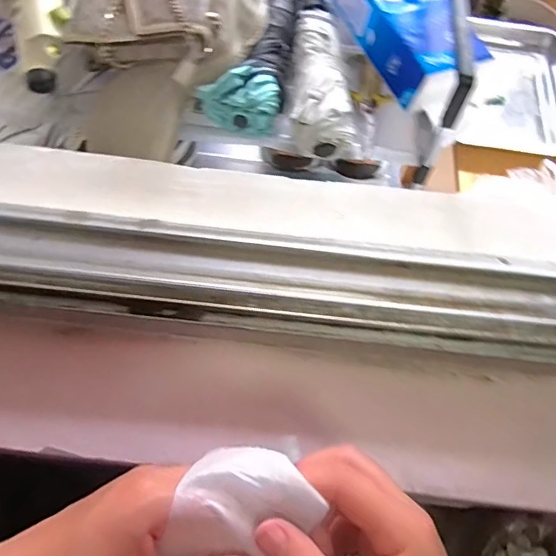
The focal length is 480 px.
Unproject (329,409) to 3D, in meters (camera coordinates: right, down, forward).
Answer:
(0.043, 0.104, 0.416)

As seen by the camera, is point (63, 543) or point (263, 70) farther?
point (263, 70)

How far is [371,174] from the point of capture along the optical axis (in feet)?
2.236

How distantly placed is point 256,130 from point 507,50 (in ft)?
2.947

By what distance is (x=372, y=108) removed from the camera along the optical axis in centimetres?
54.3

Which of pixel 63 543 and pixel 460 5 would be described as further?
pixel 460 5

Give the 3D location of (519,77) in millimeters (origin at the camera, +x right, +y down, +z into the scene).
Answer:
(561, -468, 1043)

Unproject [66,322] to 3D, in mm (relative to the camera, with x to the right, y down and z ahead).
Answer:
(-170, 32, 407)

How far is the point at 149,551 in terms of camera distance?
0.250 meters

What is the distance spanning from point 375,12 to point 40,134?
489 millimetres

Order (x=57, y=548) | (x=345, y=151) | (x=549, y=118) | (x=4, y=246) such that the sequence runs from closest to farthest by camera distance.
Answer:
(x=57, y=548) → (x=4, y=246) → (x=345, y=151) → (x=549, y=118)

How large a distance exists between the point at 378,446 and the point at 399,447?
0.055ft

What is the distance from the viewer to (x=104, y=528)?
0.244 meters

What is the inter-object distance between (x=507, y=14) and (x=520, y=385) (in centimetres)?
178.4

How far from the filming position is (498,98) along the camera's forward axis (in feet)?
3.355

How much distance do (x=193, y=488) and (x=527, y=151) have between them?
0.976 m

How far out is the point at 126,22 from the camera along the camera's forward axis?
0.488m

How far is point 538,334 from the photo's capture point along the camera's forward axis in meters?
0.383

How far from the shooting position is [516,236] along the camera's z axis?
0.466 metres

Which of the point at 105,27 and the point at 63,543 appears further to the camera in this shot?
the point at 105,27

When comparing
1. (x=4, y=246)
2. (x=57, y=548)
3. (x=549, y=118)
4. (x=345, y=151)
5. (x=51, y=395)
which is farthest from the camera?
(x=549, y=118)

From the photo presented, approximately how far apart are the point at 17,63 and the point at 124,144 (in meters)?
0.147

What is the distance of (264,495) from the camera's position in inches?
10.25
